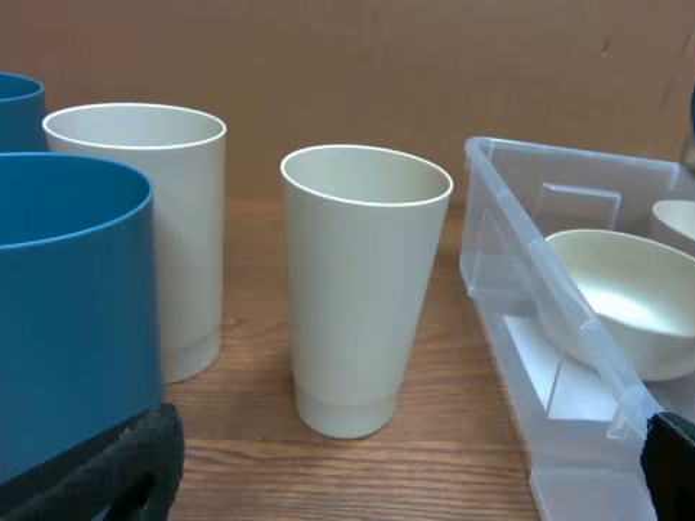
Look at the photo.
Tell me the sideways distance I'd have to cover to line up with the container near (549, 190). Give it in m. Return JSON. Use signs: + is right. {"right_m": 0.140}
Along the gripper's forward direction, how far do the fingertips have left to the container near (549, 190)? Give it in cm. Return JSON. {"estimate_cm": 41.3}
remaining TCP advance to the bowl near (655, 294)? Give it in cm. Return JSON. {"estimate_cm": 30.3}
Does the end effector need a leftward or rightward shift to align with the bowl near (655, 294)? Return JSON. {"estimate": "right"}
